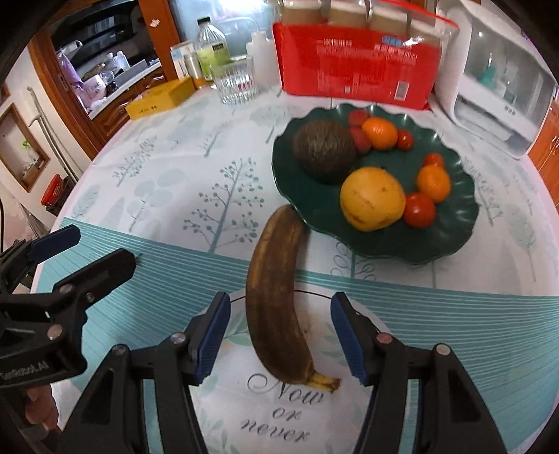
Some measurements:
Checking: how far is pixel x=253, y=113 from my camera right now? 0.307 m
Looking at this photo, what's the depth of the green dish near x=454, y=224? 0.157 m
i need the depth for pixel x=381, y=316 0.148 m
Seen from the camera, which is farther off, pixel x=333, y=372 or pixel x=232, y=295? pixel x=232, y=295
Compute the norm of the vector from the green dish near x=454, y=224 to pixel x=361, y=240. 0.107 m
